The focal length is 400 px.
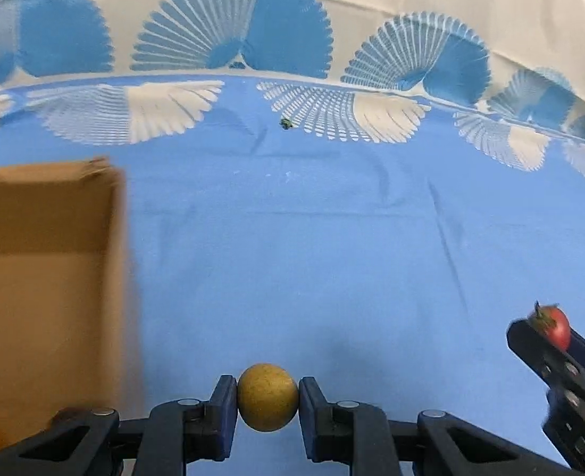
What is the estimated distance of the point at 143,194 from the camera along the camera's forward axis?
0.391 meters

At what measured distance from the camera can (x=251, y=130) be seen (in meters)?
0.466

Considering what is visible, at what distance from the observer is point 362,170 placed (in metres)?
0.473

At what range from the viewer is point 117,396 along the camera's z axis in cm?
16.8

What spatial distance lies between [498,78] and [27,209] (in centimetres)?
72.0

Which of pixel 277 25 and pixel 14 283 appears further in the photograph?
pixel 277 25

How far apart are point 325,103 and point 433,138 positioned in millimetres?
166

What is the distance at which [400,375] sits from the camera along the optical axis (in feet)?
1.110

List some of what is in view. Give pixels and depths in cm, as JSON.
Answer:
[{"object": "blue cloth", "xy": [387, 263], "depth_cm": 40.6}, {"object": "red tomato", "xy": [555, 327], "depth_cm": 18.4}, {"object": "tiny green scrap", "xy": [286, 123], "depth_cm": 48.7}, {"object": "small round yellow fruit", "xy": [267, 405], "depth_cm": 12.6}]

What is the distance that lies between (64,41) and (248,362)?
17.71 inches

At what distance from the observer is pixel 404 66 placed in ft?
1.864

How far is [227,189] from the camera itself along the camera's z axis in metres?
0.414

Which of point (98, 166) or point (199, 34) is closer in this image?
point (98, 166)

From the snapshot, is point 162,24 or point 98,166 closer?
point 98,166

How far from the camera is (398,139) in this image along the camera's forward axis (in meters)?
0.525

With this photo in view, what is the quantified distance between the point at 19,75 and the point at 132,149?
218 mm

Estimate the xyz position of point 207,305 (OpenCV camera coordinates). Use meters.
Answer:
(-0.075, 0.059, 0.339)

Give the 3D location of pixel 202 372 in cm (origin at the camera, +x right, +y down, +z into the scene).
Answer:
(-7.4, 10.9, 30.4)
